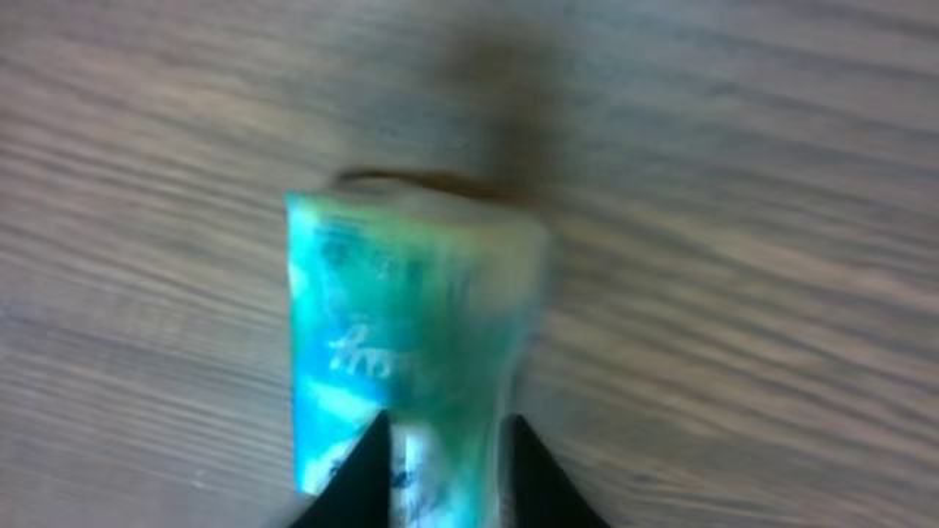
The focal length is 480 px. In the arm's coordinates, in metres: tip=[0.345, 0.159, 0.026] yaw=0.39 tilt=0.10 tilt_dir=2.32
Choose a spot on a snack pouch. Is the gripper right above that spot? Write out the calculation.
Snack pouch: pixel (415, 258)
Going straight down, the gripper lands at: (469, 353)
Error right in the picture ≈ -0.009 m
Error up in the picture ≈ 0.037 m
Picture right, in the arm's axes = (cos(yaw), sin(yaw)) = (cos(0.39), sin(0.39)) = (0.925, 0.380)
Picture up, in the arm's axes = (-sin(yaw), cos(yaw)) = (-0.380, 0.925)
Move = error right × picture right + error up × picture up = -0.009 × (0.925, 0.380) + 0.037 × (-0.380, 0.925) = (-0.022, 0.031) m
Goal = tip + move = (0.345, 0.159) + (-0.022, 0.031) = (0.323, 0.190) m
Distance to move = √((-0.022)² + 0.031²) = 0.038 m
Lined up (within 0.02 m)? 0.038 ≥ 0.02, so no
